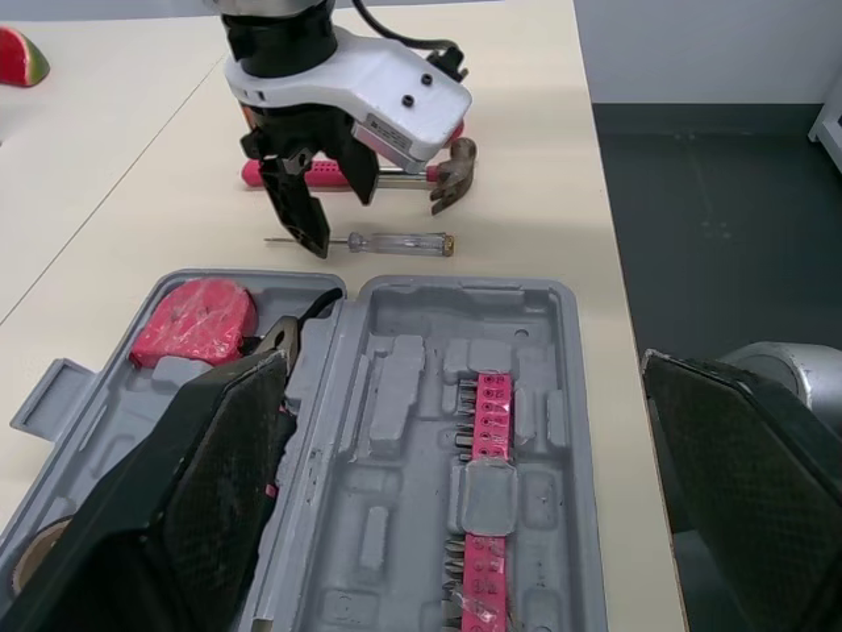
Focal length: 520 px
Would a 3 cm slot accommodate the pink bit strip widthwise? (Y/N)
Y
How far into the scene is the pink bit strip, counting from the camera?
23.5 cm
